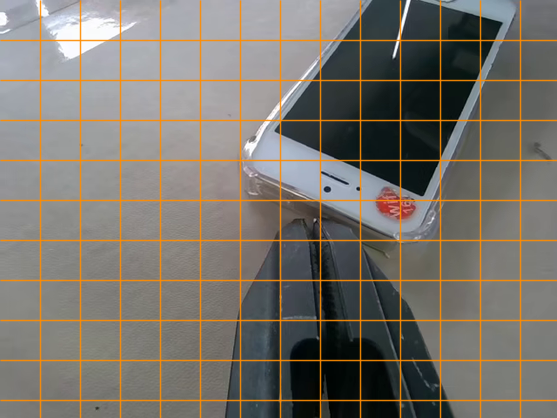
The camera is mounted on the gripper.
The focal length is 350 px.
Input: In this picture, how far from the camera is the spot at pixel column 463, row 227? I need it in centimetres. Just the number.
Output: 10.3
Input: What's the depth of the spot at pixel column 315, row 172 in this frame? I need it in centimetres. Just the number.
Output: 9.9
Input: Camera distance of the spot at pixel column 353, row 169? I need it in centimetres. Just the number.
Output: 10.0
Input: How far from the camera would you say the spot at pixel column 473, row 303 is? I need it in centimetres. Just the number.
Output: 9.2
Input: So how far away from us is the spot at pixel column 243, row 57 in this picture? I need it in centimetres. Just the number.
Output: 14.0
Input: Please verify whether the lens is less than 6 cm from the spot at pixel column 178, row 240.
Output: no
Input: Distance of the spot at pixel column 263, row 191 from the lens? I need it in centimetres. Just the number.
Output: 10.2
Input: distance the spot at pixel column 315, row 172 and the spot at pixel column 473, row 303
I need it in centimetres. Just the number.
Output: 5.6
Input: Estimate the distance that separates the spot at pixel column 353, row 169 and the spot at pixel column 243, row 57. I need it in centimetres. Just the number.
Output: 7.4
